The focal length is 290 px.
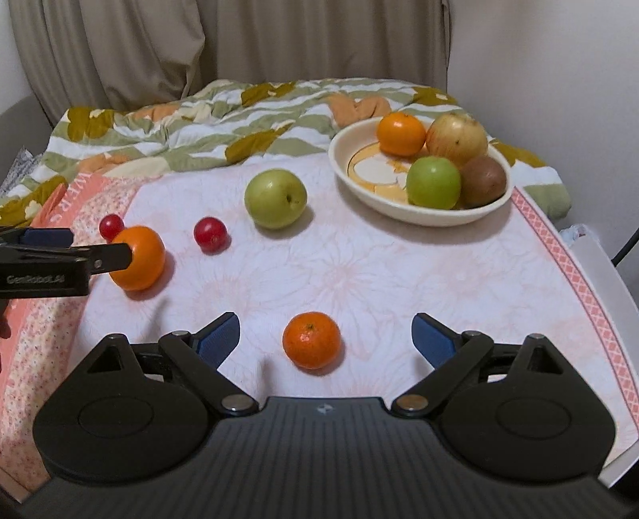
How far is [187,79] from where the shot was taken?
109.5cm

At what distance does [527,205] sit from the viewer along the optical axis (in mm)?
270

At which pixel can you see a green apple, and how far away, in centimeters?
[432, 183], 24.4 centimeters

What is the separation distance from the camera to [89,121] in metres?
0.789

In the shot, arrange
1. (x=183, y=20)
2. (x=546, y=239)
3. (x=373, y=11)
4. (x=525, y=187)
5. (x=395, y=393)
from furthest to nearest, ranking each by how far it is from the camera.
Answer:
(x=373, y=11) → (x=183, y=20) → (x=525, y=187) → (x=546, y=239) → (x=395, y=393)

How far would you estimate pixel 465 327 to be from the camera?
0.192 metres

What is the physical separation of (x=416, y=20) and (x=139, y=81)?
1328 mm

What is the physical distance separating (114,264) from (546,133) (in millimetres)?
1011

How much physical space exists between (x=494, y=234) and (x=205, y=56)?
139.0 centimetres

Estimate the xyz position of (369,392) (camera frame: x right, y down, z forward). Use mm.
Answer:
(29, 91, 167)

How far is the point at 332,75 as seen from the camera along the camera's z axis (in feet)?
4.172

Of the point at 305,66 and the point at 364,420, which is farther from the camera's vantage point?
the point at 305,66

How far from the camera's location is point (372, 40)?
115.8 centimetres

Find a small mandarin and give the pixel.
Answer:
(312, 340)

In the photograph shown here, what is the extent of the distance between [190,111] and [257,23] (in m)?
0.561

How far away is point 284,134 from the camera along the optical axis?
2.329 feet

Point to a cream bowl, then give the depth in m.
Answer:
(360,188), 0.250 m

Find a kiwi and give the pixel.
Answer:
(483, 181)

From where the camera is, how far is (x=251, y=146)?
0.725m

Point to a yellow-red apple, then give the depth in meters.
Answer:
[456,137], 0.275 meters

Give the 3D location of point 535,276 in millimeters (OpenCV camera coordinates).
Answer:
(188, 27, 215)

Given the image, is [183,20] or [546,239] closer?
[546,239]
